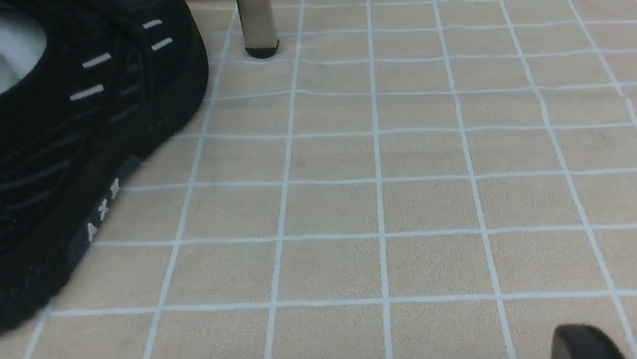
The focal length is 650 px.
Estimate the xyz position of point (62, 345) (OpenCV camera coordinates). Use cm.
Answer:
(-10.4, 6.8, 27.3)

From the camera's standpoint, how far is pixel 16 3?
301 millimetres

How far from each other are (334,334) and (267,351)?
0.028m

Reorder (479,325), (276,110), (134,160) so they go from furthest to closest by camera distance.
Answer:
1. (276,110)
2. (134,160)
3. (479,325)

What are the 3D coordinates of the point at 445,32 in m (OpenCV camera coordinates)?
(0.086, -0.100, 0.450)

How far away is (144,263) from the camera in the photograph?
30.5 cm

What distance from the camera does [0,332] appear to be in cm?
28.0

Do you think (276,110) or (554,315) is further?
(276,110)

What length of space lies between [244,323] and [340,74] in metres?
0.194

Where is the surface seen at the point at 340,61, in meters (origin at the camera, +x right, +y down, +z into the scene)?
(0.015, -0.075, 0.428)

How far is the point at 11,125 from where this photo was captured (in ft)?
0.878

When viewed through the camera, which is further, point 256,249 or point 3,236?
point 256,249

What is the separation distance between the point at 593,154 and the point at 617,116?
0.041m

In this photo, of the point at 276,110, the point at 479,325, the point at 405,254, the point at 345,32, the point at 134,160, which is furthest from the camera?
the point at 345,32

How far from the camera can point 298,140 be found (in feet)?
1.210

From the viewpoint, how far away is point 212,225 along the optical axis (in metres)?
0.322

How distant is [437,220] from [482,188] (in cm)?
3.4

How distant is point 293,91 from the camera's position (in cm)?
40.6

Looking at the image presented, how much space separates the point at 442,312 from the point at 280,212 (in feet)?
0.319

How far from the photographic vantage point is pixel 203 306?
284 mm

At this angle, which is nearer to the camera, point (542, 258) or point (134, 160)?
point (542, 258)

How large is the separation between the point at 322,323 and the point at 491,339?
2.76 inches

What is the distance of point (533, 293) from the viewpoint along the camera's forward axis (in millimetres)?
277
